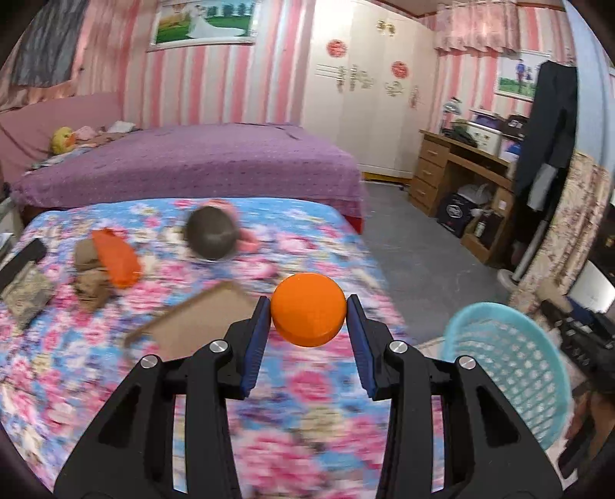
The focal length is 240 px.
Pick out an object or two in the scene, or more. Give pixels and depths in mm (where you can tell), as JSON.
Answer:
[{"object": "orange round lid", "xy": [308, 315], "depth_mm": 111}, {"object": "orange wrapper", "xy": [115, 257], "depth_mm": 236}, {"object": "brown phone case", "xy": [200, 319], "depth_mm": 214}, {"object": "pink mug", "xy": [211, 234], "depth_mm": 321}, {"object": "light blue basket", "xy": [507, 369]}, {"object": "floral bed", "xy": [96, 346]}]

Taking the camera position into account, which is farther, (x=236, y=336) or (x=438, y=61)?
(x=438, y=61)

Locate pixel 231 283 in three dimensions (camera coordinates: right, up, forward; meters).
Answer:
(-0.085, -0.044, 0.259)

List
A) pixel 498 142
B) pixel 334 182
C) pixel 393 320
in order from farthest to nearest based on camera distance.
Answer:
1. pixel 498 142
2. pixel 334 182
3. pixel 393 320

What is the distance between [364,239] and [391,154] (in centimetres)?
160.0

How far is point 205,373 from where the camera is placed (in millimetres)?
60

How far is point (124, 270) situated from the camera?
23.3cm

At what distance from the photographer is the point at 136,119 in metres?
2.06

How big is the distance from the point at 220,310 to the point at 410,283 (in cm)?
107.9

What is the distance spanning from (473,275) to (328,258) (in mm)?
1386

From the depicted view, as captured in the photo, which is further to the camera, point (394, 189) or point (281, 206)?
point (394, 189)

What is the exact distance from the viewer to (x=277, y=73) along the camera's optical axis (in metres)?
2.26

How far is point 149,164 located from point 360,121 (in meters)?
2.11

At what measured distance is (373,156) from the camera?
247.6 cm

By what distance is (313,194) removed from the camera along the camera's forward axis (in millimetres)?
1028

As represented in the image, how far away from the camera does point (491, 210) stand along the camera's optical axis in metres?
1.31

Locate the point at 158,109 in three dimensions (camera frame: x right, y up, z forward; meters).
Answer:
(-1.776, 1.623, 2.095)

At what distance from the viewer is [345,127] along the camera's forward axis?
2.23m
